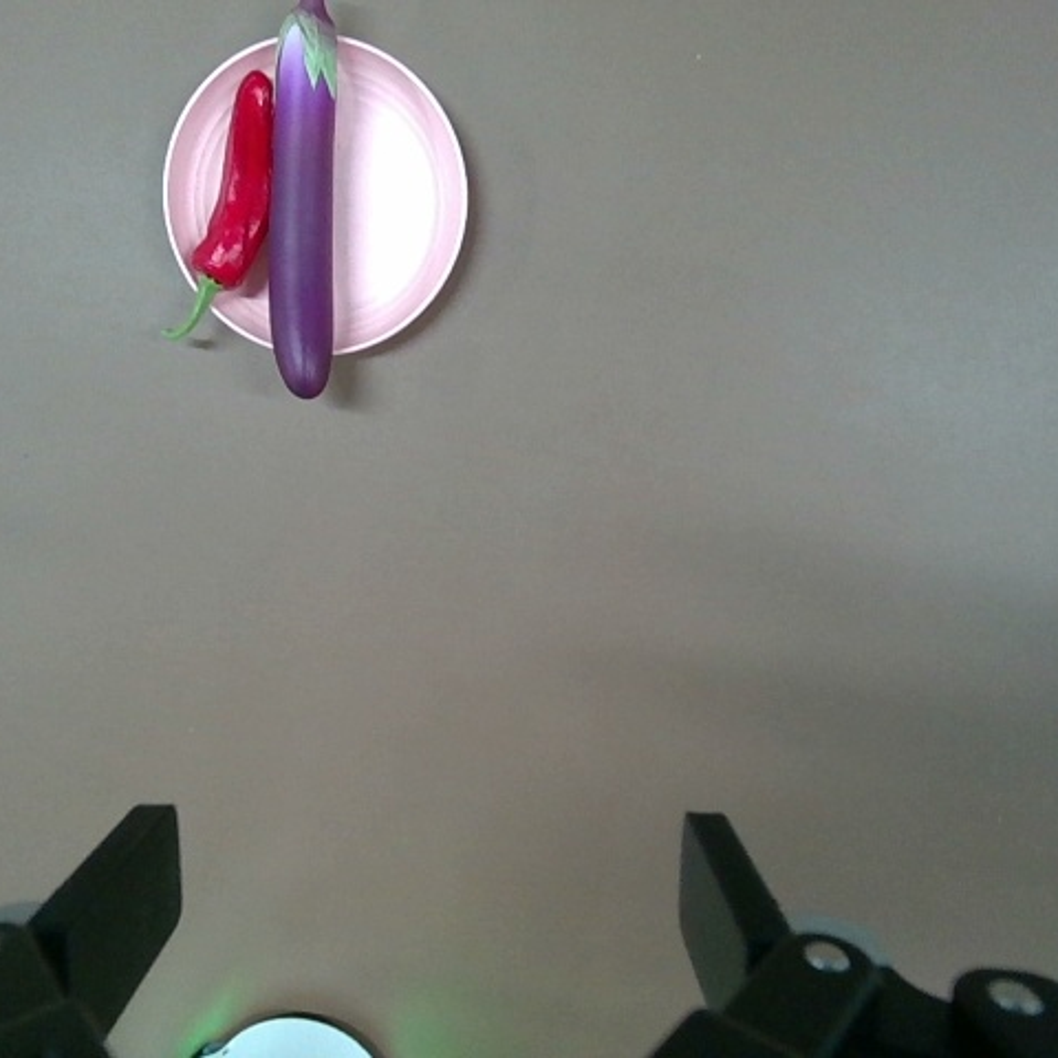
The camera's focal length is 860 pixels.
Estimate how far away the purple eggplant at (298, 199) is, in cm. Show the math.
Real size ~ 3.6 cm
Edges: (272, 199), (331, 199)
Size in the image = 331 - 272 = 59 px
Distance from the camera = focal length * real size / size in the image = 860 * 3.6 / 59 = 52.5 cm
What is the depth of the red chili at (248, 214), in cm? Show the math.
Real size ~ 3.3 cm
Edges: (217, 205), (268, 220)
Size in the image = sqrt((268 - 217)**2 + (220 - 205)**2) = 53 px
Distance from the camera = focal length * real size / size in the image = 860 * 3.3 / 53 = 53.5 cm
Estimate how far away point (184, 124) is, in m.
0.542
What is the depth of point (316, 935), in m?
0.667
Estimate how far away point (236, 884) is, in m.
0.662
